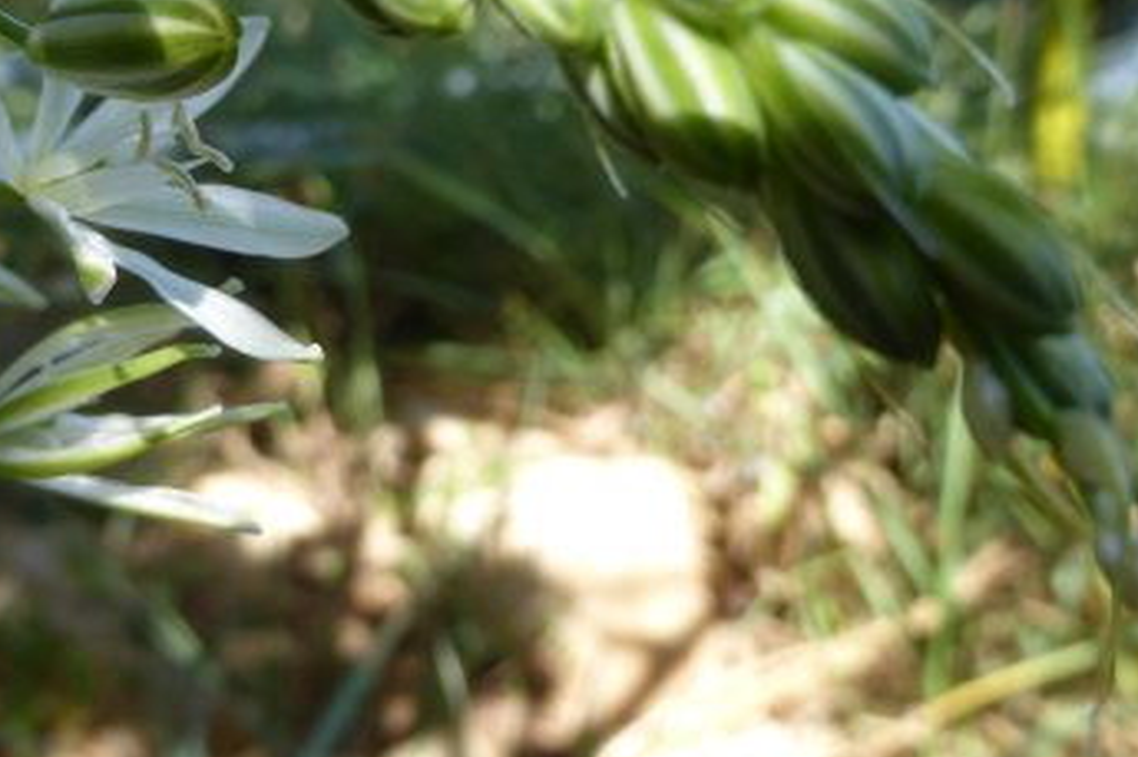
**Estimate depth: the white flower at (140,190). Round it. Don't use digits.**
Twelve centimetres.

